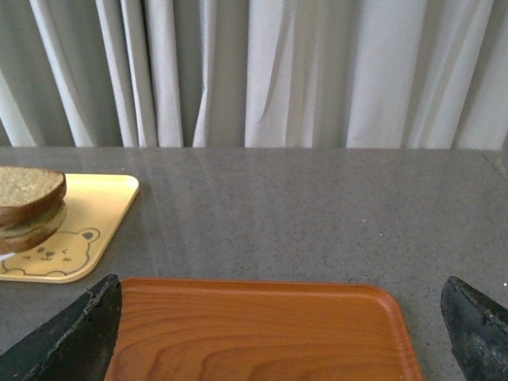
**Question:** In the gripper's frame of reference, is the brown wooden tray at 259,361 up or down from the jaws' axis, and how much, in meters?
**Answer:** It's 0.225 m down in the gripper's frame.

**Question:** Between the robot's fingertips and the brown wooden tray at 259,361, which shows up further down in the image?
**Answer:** The brown wooden tray at 259,361 is further down in the image.

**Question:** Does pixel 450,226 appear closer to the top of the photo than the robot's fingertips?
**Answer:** Yes.

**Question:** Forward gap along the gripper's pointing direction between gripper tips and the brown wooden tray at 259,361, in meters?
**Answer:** 0.149 m or so.

